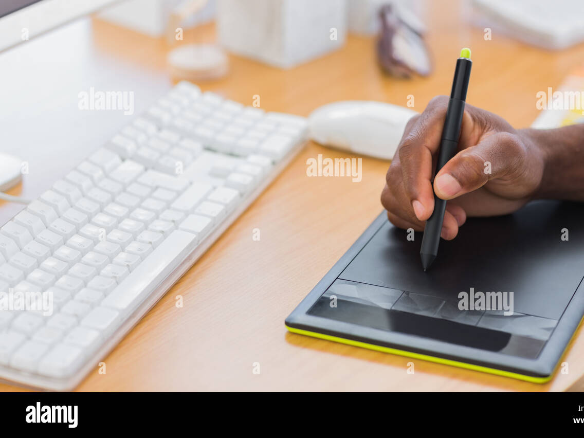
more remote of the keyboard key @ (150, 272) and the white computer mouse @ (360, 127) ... The white computer mouse
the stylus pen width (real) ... 0.010 m
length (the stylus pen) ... 0.155 m
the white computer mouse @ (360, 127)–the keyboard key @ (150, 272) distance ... 0.255 m
